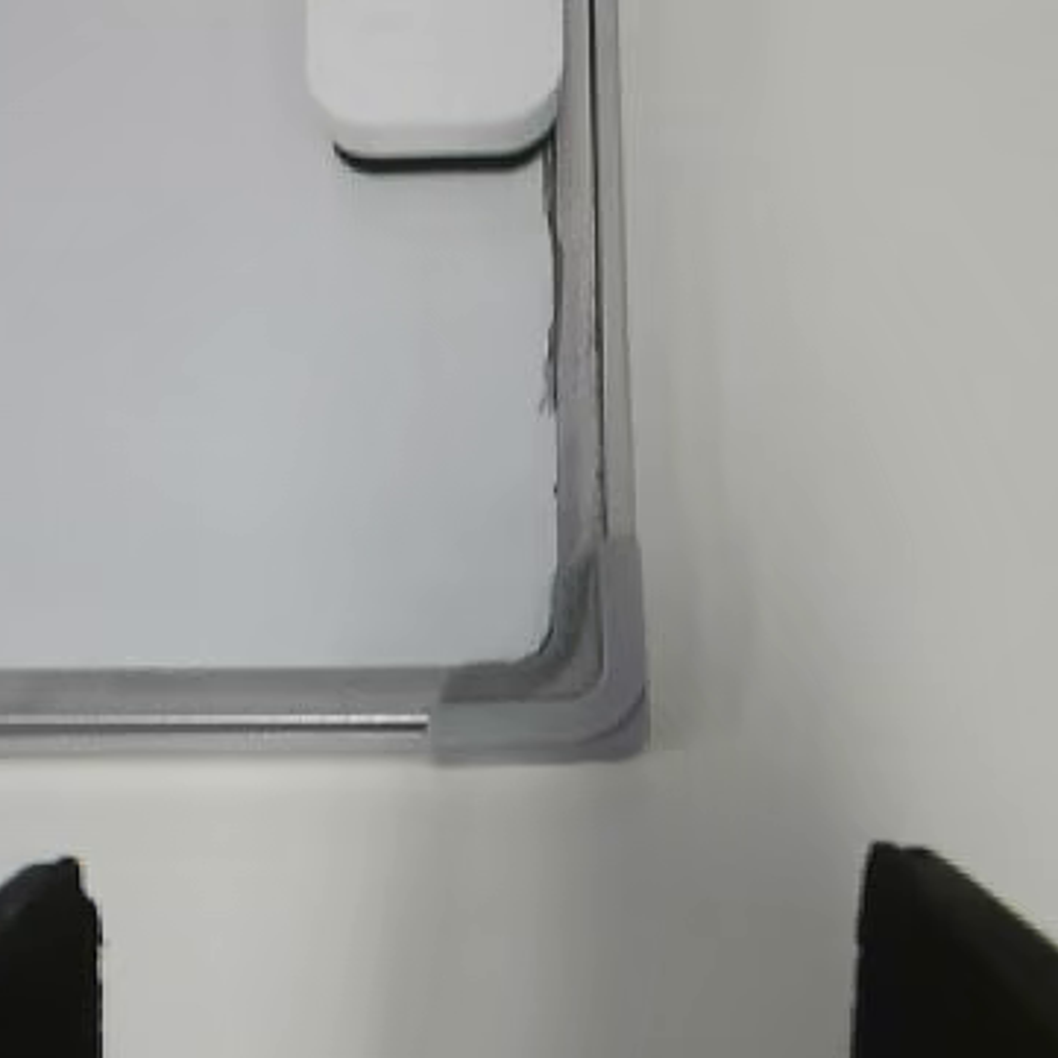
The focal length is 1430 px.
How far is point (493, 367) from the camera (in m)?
0.340
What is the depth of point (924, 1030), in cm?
10.3
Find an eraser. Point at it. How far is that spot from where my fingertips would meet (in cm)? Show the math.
Where the fingertips would meet: pixel (470, 951), depth ≈ 12.1 cm
Eraser: pixel (435, 71), depth ≈ 36.5 cm
Forward = object depth − fingertip depth = 36.5 − 12.1 = 24.4 cm
Right of the fingertips ≈ -1.1 cm
Down from the fingertips ≈ -17.2 cm
Distance = √(forward² + right² + down²) = √(24.4² + (-1.1)² + (-17.2)²) = 29.9 cm
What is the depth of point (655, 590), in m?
0.321
